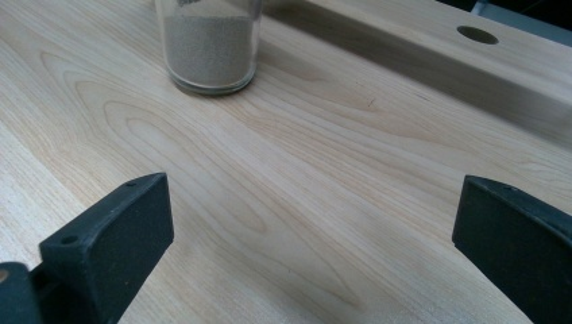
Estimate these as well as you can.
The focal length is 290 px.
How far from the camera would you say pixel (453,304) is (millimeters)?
~150 mm
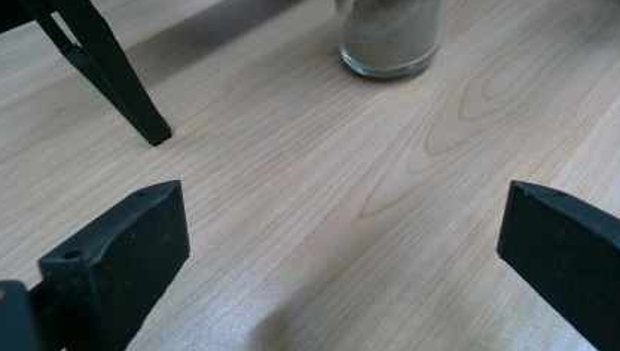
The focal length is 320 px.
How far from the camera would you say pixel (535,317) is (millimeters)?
~133 mm
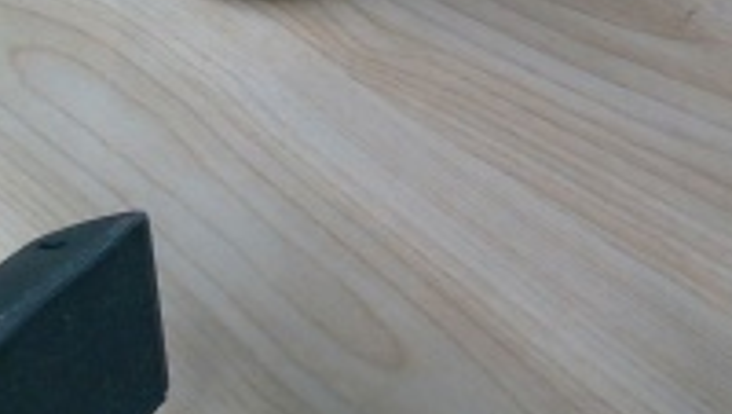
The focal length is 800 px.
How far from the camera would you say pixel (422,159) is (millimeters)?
~105 mm
